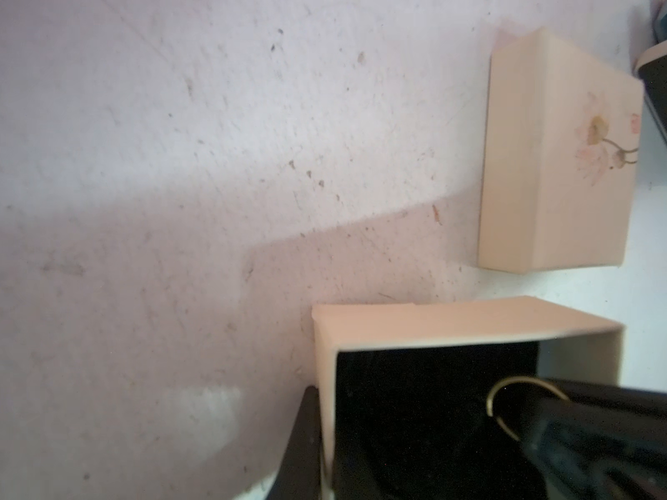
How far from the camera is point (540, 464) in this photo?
0.080 metres

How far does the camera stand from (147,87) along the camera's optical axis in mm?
66

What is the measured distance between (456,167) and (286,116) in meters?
0.074

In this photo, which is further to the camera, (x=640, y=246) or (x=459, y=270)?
(x=640, y=246)

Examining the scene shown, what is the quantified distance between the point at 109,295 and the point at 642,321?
33.5 cm

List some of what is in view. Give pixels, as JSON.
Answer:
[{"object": "thin round metal ring", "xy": [497, 387]}, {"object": "small open cream cardboard box", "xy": [440, 321]}]

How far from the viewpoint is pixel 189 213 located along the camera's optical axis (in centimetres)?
7.3

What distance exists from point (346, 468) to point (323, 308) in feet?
0.133

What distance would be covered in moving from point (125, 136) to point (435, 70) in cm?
10.5

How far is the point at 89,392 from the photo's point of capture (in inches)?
2.64

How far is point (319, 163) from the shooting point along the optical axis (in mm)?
88

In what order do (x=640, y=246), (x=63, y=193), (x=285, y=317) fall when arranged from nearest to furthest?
(x=63, y=193) → (x=285, y=317) → (x=640, y=246)

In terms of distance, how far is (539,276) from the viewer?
0.508ft

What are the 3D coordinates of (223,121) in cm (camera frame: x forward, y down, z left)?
(7.4, -3.3, 3.0)

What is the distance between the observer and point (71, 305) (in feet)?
0.208

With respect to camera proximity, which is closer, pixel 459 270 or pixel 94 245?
pixel 94 245

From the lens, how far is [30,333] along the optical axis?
0.199 ft

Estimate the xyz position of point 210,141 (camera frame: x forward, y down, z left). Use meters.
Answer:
(0.073, -0.027, 0.033)
